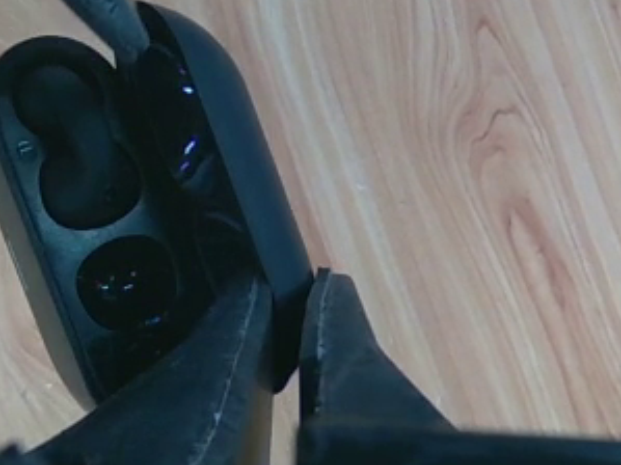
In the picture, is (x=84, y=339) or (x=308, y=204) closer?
(x=84, y=339)

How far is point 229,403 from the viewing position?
0.090 meters

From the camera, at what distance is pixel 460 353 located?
1.233 feet

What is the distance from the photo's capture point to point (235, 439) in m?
0.082

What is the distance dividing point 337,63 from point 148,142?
24.6cm

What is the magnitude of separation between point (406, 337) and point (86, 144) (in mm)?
250

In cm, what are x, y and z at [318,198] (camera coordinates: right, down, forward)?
(0.4, -1.5, 36.9)

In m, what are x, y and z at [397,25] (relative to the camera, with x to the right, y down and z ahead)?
(0.038, -0.090, 0.385)

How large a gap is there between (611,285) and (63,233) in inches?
12.15

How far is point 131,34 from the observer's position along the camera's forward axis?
12.9 cm

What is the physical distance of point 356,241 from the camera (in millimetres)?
371

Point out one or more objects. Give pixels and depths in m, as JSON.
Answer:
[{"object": "glossy black earbud", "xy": [119, 283], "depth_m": 0.141}]

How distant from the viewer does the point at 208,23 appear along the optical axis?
0.367 meters

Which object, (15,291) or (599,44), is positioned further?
(599,44)

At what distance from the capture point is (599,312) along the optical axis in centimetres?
39.2

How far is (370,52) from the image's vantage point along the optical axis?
15.01 inches

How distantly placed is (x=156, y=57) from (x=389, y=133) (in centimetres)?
24.9

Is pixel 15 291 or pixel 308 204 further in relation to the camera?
pixel 308 204
